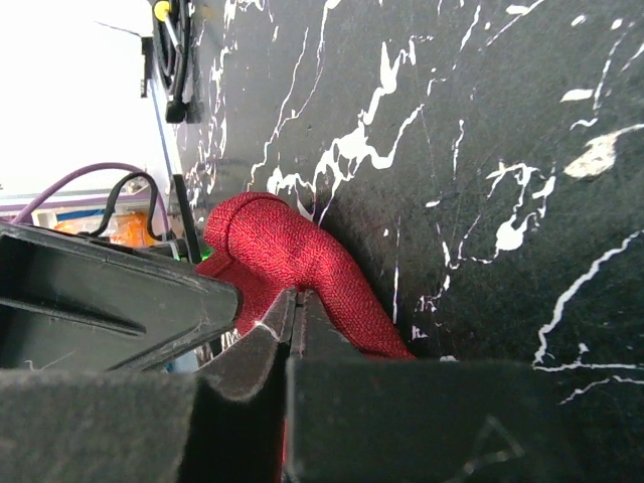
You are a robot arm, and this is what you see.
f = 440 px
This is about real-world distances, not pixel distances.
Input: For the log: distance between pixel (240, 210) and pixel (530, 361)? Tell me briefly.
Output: 10.3 centimetres
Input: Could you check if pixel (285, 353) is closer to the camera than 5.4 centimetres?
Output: No
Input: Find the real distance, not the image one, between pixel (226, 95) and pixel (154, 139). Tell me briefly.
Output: ~36.0 centimetres
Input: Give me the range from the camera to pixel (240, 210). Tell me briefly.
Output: Its depth is about 15.3 centimetres.
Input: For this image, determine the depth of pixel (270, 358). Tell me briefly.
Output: Roughly 8.5 centimetres from the viewpoint.
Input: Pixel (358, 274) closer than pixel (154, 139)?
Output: Yes
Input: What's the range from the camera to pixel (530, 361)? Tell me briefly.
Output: 8.7 centimetres, roughly.
